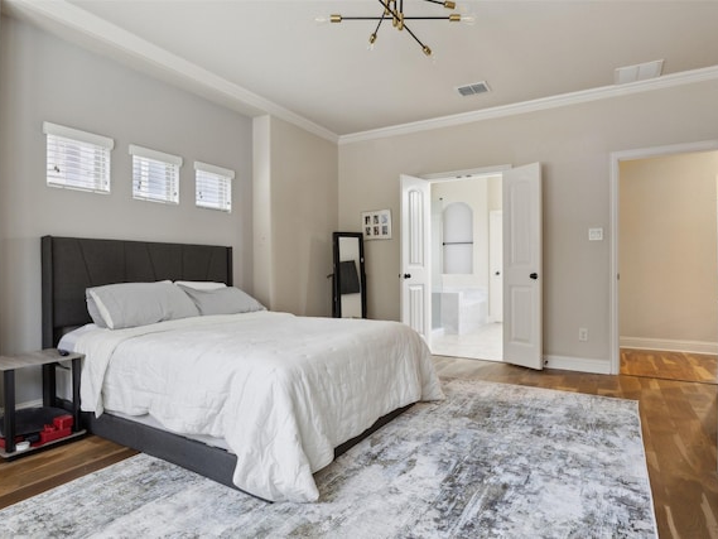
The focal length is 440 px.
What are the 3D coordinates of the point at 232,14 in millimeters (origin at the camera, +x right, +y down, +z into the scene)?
(-857, -1734, 2983)

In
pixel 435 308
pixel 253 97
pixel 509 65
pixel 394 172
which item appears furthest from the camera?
pixel 435 308

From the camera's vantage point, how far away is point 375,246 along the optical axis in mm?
5645

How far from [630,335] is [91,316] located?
5.75 m

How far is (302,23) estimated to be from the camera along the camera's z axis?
309 centimetres

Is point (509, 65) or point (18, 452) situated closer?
point (18, 452)

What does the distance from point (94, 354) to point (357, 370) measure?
160cm

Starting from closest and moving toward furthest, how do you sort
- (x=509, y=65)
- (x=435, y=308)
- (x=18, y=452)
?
1. (x=18, y=452)
2. (x=509, y=65)
3. (x=435, y=308)

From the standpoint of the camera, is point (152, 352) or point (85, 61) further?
point (85, 61)

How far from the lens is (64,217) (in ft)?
10.3

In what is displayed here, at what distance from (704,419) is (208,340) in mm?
3243

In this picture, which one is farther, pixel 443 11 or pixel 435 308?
pixel 435 308

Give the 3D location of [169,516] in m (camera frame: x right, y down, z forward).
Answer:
(-0.77, 1.01, 1.80)

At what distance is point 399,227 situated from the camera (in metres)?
5.45

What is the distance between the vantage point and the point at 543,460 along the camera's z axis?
227cm

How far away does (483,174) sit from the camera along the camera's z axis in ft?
16.1

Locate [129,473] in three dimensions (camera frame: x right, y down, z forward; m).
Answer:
(-1.14, 1.01, 2.18)

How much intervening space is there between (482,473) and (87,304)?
108 inches

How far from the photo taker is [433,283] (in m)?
7.38

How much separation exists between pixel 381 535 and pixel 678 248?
17.0 feet

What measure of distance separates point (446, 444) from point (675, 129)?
358cm

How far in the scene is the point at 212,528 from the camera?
1.71 metres

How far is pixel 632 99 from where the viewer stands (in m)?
4.07
